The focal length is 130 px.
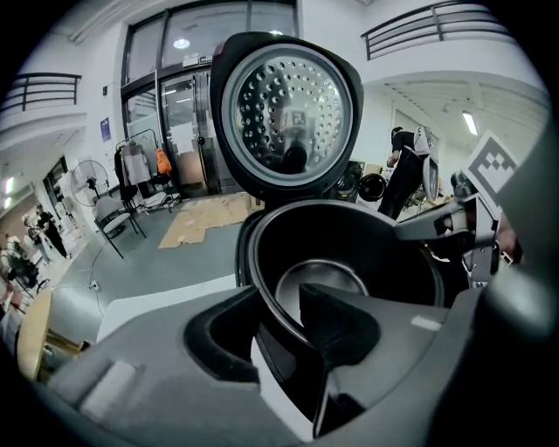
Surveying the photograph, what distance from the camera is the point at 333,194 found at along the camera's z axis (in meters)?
1.925

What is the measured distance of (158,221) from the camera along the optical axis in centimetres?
179.2

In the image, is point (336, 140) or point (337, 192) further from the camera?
point (337, 192)

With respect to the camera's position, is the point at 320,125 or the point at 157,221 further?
the point at 157,221

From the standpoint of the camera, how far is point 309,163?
228 millimetres

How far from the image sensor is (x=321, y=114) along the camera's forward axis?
0.593 feet

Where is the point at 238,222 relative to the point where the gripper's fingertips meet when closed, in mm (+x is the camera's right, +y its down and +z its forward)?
(-548, -41, 1680)

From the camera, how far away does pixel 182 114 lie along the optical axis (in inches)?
64.55

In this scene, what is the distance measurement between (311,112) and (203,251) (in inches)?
60.48

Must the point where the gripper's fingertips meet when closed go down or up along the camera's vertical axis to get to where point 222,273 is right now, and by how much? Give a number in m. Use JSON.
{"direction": "down", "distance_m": 0.430}

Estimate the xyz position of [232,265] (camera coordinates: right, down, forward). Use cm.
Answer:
(-43.1, 42.9, 119.3)

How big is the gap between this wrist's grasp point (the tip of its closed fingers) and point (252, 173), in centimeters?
13.8

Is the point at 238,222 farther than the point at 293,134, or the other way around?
the point at 238,222

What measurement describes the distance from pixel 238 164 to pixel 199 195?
2.920 metres

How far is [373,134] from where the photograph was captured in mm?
2162

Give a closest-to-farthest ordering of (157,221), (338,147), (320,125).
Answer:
(320,125) < (338,147) < (157,221)

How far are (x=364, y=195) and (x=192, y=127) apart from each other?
3.138 m

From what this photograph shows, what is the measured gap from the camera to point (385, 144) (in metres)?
2.307

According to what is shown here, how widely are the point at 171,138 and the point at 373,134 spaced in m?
4.066

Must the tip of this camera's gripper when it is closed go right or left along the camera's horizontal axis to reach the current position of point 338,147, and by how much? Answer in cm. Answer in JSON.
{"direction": "right", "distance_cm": 10.9}

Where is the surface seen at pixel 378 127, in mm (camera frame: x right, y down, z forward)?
(2189, -2034, 2076)

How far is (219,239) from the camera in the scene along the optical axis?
149.1 centimetres

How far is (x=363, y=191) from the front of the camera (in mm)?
1767

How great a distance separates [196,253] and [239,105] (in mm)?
1519

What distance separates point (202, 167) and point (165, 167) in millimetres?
694

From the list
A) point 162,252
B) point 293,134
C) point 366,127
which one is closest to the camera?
point 293,134

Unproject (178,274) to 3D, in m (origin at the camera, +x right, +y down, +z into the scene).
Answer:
(-0.960, 0.518, 1.049)
